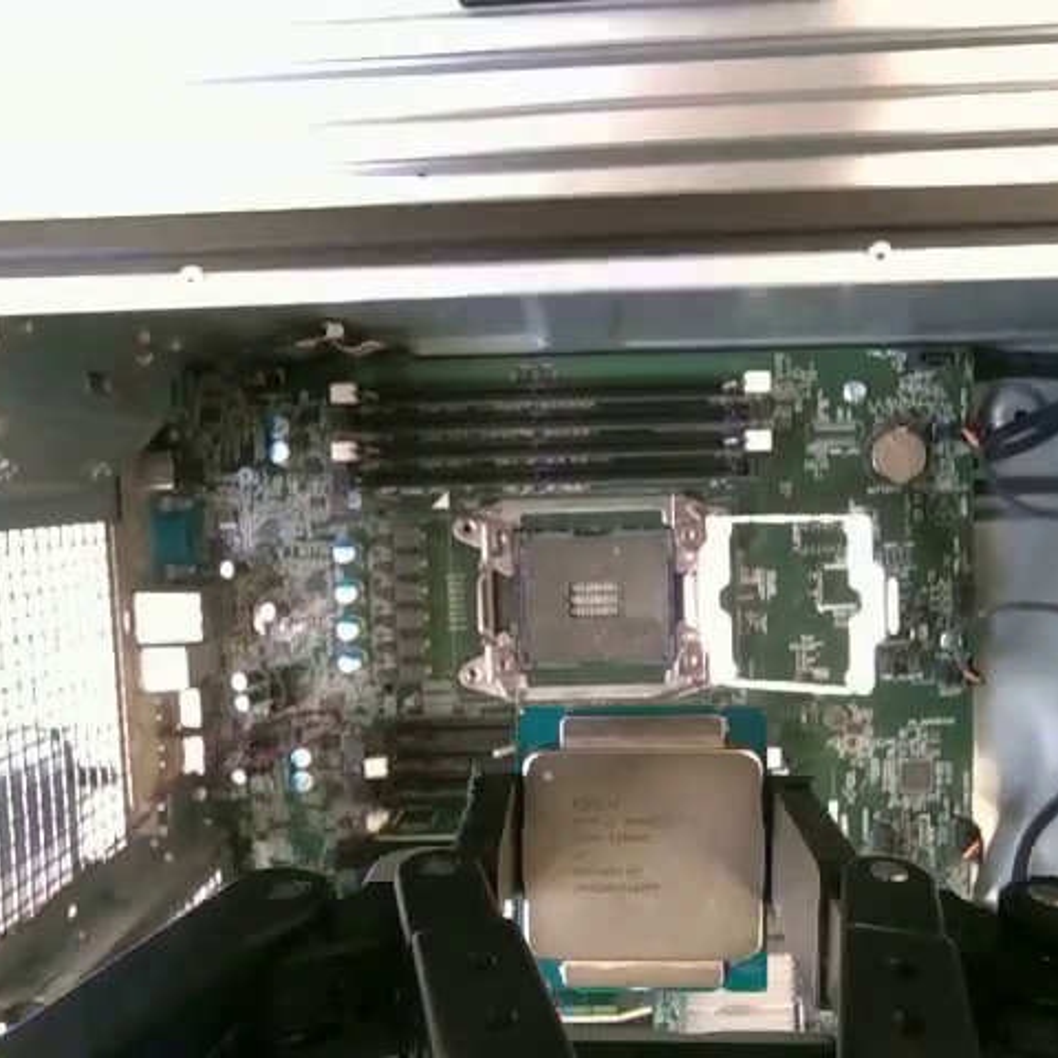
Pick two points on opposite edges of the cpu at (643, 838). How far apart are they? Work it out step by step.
Physical size: about 4.9 cm
Opposite edges: (642, 990), (645, 714)
Size in the image = sqrt((645 - 642)^2 + (990 - 714)^2) = 276 px
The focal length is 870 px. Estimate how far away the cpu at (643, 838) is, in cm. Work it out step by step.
Depth = focal length * physical size / size in the image = 870 * 4.9 / 276 = 15.4 cm
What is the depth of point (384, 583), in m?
0.33
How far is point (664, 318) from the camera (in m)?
0.27
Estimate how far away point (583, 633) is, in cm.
32.8
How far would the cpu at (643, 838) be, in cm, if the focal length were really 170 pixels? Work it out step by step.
Depth = focal length * physical size / size in the image = 170 * 4.9 / 276 = 3.0 cm
